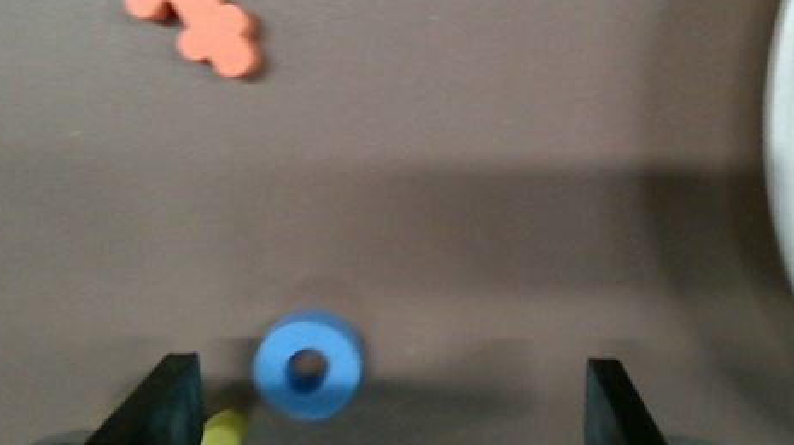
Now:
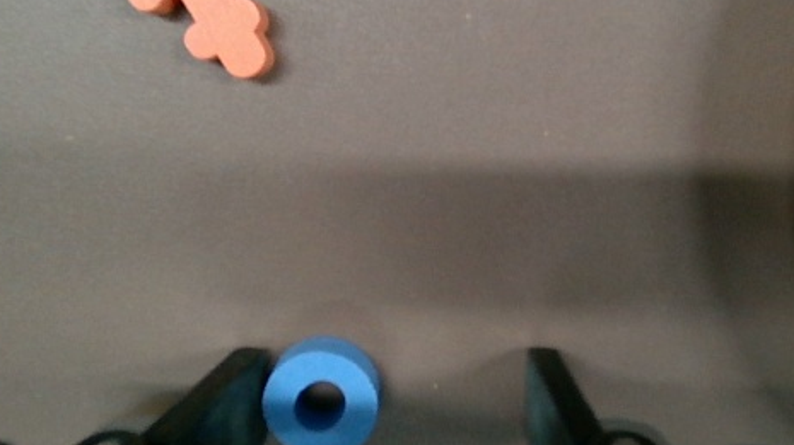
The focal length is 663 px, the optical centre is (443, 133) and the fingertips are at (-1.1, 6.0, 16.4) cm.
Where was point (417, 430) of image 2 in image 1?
[397, 391]
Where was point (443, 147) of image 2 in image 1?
[414, 137]
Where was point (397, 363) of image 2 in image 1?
[377, 332]
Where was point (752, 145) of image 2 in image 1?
[690, 138]
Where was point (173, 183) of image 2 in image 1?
[169, 173]
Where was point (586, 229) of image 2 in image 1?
[546, 216]
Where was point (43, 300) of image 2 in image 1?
[51, 282]
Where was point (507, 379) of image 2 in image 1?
[479, 348]
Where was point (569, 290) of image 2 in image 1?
[533, 274]
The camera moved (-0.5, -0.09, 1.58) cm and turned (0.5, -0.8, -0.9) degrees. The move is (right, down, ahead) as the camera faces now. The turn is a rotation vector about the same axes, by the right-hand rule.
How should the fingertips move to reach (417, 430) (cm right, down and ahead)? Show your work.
In image 1: (397, 391)
Lens distortion: small
With the camera's turn undone = (397, 391) rotated by (-0.5, 0.8, 0.9) degrees = (402, 397)
Disparity in y = 397 - 430 = -33 px
Pixels from centre = 397 - 133 = 264 px
Depth = (focal length × move down - pixels from centre × move ahead) / disparity = (663 × (-0.09) - 264 × 1.58) / (-33) = (-59.67 - 417.12) / (-33) = -476.79 / (-33) = 14.4 cm
Right of the camera = (x - centre x) × depth / focal length = (417 - 443) × 14.4 / 663 = -0.6 cm
Down from the camera = (y - centre y) × depth / focal length = (430 - 133) × 14.4 / 663 = 6.5 cm
From the fingertips = (right, down, depth) - fingertips = (-0.6, 6.5, 14.4) - (-1.1, 6.0, 16.4) = (0.5, 0.5, -2.0) cm
Would the fingertips close on that exact spot? yes
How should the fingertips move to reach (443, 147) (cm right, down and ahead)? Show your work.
In image 1: (414, 137)
Lens distortion: small
With the camera's turn undone = (414, 137) rotated by (-0.5, 0.8, 0.9) degrees = (423, 142)
Disparity in x = 423 - 443 = -20 px
Pixels from centre = 423 - 443 = -20 px
Depth = (focal length × move right - pixels from centre × move ahead) / disparity = (663 × (-0.5) - (-20) × 1.58) / (-20) = (-331.5 - (-31.6)) / (-20) = -299.9 / (-20) = 15.0 cm
Right of the camera = (x - centre x) × depth / focal length = (443 - 443) × 15.0 / 663 = 0.0 cm
Down from the camera = (y - centre y) × depth / focal length = (147 - 133) × 15.0 / 663 = 0.3 cm
From the fingertips = (right, down, depth) - fingertips = (0.0, 0.3, 15.0) - (-1.1, 6.0, 16.4) = (1.1, -5.7, -1.4) cm
Would the fingertips close on that exact spot? no
